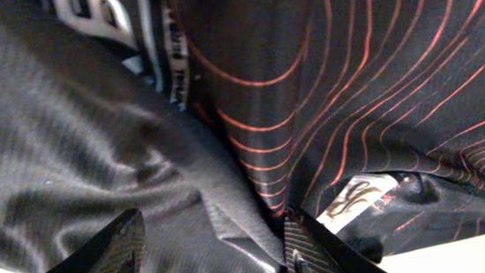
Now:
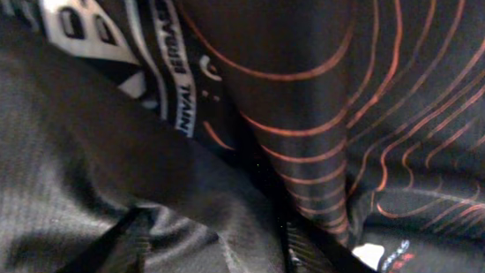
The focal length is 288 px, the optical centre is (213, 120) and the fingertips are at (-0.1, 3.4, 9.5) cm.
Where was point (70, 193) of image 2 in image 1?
[66, 159]
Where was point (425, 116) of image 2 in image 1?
[382, 97]
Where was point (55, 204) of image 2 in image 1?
[51, 168]
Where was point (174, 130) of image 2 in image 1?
[168, 104]
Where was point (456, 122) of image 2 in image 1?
[405, 104]
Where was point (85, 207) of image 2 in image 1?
[79, 171]
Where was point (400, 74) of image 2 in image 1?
[368, 65]
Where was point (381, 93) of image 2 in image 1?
[351, 80]
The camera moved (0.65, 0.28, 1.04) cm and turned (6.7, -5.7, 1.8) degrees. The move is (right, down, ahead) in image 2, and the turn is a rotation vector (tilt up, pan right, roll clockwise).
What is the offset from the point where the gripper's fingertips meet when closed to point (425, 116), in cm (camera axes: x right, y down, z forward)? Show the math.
Same point in image 1: (382, 97)
Lens distortion: small
Corrected for the turn = (382, 97) rotated by (-6.7, 5.7, -1.8) degrees = (422, 124)
Disparity in y = 124 - 116 = 8 px, too small to triangulate
Depth by eye ≈ 8.6 cm
Right of the camera = (x - centre x) · depth / focal length = (425 - 213) · 8.6 / 288 = 6.3 cm
Down from the camera = (y - centre y) · depth / focal length = (116 - 120) · 8.6 / 288 = -0.1 cm
From the fingertips = (right, down, depth) - fingertips = (6.3, -0.1, 8.6) - (-0.1, 3.4, 9.5) = (6.4, -3.5, -0.9) cm
Between the fingers? no
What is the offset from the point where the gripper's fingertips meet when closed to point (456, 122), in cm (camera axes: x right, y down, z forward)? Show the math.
Same point in image 1: (405, 104)
Lens distortion: small
Corrected for the turn = (405, 104) rotated by (-6.7, 5.7, -1.8) degrees = (449, 131)
Disparity in y = 131 - 122 = 9 px, too small to triangulate
Depth by eye ≈ 8.9 cm
Right of the camera ≈ 7.7 cm
Down from the camera ≈ 0.0 cm
From the fingertips = (right, down, depth) - fingertips = (7.7, 0.0, 8.9) - (-0.1, 3.4, 9.5) = (7.8, -3.4, -0.6) cm
Between the fingers? no
